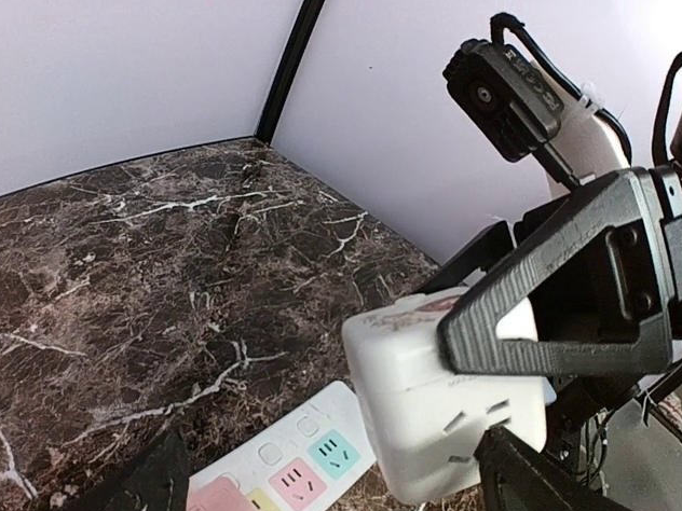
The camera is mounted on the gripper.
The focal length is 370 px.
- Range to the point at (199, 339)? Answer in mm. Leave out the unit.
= 333
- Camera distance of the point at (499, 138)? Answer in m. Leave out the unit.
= 0.149
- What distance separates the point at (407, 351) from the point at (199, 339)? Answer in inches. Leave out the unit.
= 11.4
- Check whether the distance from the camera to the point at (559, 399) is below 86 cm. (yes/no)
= Yes.
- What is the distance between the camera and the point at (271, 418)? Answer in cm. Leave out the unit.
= 30.1
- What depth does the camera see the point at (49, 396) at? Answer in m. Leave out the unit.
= 0.220
